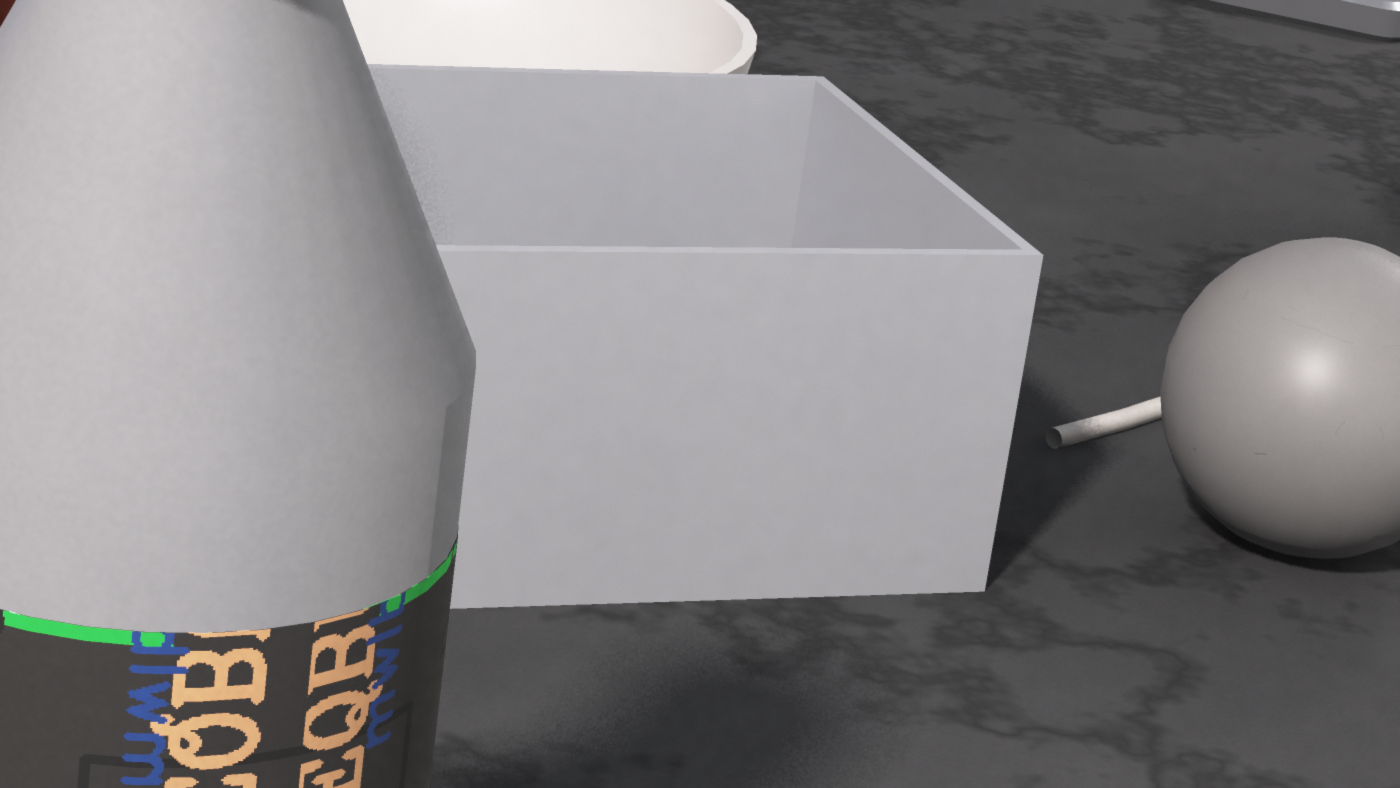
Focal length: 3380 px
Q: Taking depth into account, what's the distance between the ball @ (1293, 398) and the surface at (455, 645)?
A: Approx. 15.1 centimetres
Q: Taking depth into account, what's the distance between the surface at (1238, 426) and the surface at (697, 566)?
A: Approx. 9.9 centimetres
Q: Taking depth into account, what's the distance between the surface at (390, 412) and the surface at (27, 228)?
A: Approx. 3.5 centimetres
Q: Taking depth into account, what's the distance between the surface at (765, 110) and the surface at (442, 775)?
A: Approx. 18.7 centimetres
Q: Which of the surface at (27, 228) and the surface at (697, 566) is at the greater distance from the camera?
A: The surface at (697, 566)
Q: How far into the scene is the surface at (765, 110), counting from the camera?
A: Approx. 63.0 centimetres
